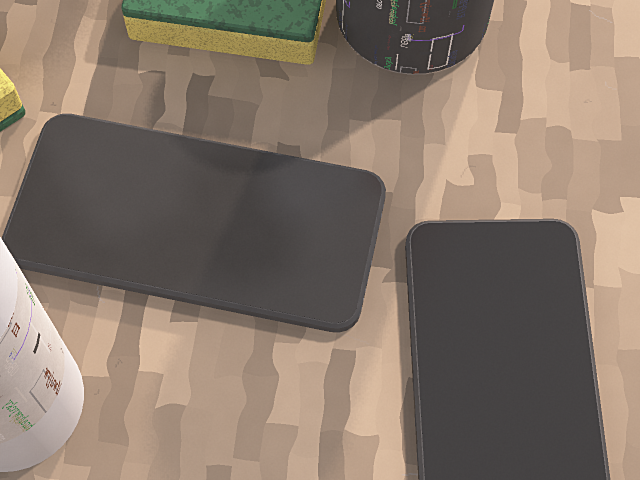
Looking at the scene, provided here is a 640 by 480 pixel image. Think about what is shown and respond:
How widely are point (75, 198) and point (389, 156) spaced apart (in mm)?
142

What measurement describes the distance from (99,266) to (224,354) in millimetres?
66

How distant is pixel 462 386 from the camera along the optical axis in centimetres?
45.7

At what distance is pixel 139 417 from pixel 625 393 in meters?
0.20

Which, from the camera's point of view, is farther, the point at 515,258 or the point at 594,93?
the point at 594,93

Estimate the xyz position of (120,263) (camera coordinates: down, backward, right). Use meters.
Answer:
(0.010, -0.479, -0.085)

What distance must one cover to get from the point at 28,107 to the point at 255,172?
11.4 cm

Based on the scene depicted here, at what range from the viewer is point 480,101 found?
20.64 inches

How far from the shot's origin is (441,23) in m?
0.49

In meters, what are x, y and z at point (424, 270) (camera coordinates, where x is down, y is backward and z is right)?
(0.013, -0.479, 0.045)

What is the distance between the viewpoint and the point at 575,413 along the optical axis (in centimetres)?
45.3

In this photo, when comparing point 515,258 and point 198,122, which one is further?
point 198,122

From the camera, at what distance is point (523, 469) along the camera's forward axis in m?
0.44

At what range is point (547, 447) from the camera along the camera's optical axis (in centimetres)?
44.7

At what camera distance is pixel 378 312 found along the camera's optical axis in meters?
0.48

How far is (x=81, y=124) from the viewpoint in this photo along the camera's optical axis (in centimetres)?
50.8

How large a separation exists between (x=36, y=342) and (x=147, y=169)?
13.4cm

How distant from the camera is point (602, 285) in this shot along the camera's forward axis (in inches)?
19.11

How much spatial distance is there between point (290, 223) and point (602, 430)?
15.6cm

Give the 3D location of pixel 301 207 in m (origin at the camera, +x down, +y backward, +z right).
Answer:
(-0.014, -0.491, -0.008)

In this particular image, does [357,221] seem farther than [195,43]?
No
